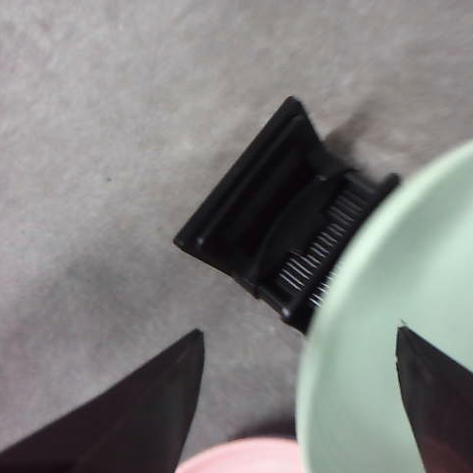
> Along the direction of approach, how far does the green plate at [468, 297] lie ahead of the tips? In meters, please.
~0.089 m
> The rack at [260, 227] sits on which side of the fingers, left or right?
left
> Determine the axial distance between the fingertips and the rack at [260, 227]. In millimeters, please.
~179 mm
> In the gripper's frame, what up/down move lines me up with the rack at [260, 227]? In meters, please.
down 0.031 m
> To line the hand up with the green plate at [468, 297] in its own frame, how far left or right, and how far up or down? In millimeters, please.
right 83 mm, then down 35 mm
